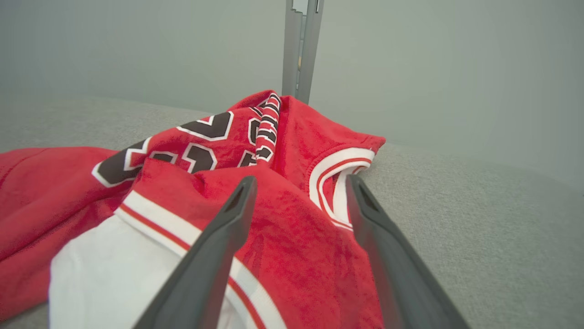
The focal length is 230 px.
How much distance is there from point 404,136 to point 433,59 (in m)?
0.197

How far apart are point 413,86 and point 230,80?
0.447 m

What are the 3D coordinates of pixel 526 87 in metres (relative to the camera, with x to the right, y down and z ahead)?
(0.532, -0.172, 0.484)

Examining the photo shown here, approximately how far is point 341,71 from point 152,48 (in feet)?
1.541

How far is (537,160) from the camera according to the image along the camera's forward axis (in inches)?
23.31

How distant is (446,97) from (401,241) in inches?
23.44

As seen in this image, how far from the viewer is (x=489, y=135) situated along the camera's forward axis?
56.8 cm

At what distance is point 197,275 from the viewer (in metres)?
0.060

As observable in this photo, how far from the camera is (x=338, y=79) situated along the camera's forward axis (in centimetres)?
54.3

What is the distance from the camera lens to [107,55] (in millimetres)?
571

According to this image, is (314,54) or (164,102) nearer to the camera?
(314,54)

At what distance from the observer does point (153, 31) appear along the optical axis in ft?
1.719

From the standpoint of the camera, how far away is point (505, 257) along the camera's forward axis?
0.201 metres

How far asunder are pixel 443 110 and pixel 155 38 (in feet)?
2.373

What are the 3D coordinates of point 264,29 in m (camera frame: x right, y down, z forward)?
(-0.060, -0.297, 0.495)

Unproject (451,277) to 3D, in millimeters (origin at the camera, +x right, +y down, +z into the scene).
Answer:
(131, 93, 179)

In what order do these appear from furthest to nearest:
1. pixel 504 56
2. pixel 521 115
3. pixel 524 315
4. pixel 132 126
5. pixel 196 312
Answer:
1. pixel 521 115
2. pixel 504 56
3. pixel 132 126
4. pixel 524 315
5. pixel 196 312

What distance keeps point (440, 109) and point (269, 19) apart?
0.457m

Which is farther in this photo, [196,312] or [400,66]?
[400,66]

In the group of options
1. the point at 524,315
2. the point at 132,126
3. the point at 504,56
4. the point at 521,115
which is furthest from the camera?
the point at 521,115

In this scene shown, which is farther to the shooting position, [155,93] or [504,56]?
[155,93]

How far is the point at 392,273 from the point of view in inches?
2.54

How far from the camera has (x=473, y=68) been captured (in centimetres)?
48.1
